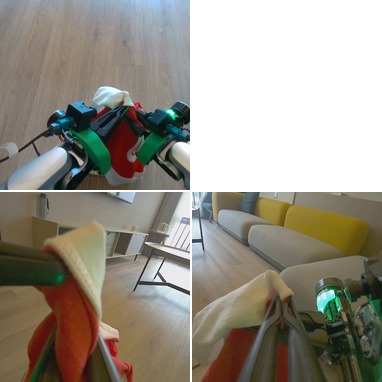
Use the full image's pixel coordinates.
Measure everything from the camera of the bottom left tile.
**Question:** hey which is further back, point (x=1, y=372) or point (x=166, y=237)
Answer in a sentence.
**Answer:** That's point (x=166, y=237).

**Question:** how far is it point (x=166, y=237) to point (x=1, y=372)
Answer in cm. Tell me briefly.
**Answer:** ~349.8 cm

**Question:** Please tell me the depth of point (x=139, y=314) as seen from the camera. Answer in cm. Answer in a sentence.
**Answer:** Point (x=139, y=314) sits about 114.2 cm away.

**Question:** Camera distance of point (x=173, y=349) (cm)? Answer in a sentence.
**Answer:** Point (x=173, y=349) sits about 89.3 cm away.

**Question:** Compute the depth of point (x=143, y=370) in camera coordinates. Answer in cm. Tell me briefly.
**Answer:** 70.0 cm from the camera.

**Question:** Distance of point (x=175, y=338) from the lens (cm)? Answer in a sentence.
**Answer:** It's roughly 99.7 cm from the lens.

**Question:** depth from camera for point (x=184, y=232)
Answer in cm. Answer in a sentence.
**Answer:** It's about 341.6 cm away.

**Question:** What's the straight distance from point (x=173, y=349) over to point (x=184, y=232) (cm)? Answer in a sentence.
**Answer:** My estimate is 343.9 cm.

